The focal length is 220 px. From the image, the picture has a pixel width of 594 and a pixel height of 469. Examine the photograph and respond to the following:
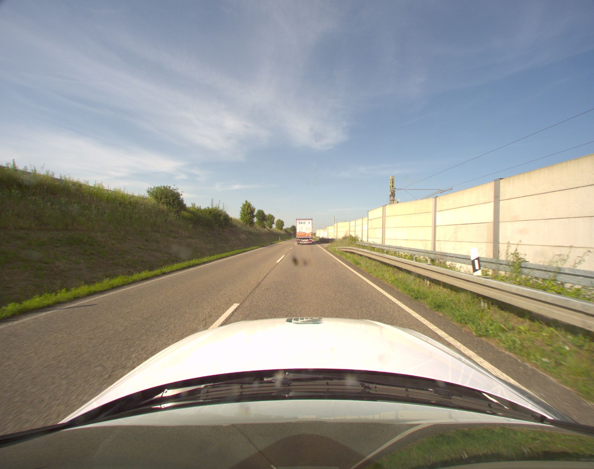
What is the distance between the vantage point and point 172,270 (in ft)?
30.6

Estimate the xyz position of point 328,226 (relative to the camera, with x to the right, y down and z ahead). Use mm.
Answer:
(8737, -2235, 70518)

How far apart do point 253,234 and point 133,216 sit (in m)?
30.3

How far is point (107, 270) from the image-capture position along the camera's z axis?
30.3ft

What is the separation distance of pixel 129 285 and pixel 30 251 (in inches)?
177

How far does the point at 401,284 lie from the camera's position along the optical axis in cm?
608

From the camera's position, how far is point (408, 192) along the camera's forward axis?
2289cm

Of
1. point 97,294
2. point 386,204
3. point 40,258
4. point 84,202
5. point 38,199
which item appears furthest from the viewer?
point 386,204

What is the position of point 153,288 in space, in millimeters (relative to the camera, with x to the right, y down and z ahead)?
(-4274, 1592, 6445)

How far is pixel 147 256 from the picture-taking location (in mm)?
12531

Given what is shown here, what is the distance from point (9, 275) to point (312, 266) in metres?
10.0

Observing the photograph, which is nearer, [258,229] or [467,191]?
[467,191]

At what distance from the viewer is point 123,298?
545cm

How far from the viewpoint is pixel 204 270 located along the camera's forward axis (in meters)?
9.86

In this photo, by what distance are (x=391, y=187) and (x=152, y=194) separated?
80.5 feet

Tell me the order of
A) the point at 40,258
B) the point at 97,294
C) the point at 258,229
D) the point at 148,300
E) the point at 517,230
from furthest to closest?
1. the point at 258,229
2. the point at 517,230
3. the point at 40,258
4. the point at 97,294
5. the point at 148,300

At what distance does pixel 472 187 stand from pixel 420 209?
15.4 feet

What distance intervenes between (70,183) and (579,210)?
2543cm

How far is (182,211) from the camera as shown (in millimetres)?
23331

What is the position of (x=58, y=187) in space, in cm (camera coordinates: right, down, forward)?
(-1365, -252, 1252)

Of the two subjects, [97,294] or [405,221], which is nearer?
[97,294]

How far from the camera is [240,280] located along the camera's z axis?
7595 millimetres

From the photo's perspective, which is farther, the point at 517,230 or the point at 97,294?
the point at 517,230
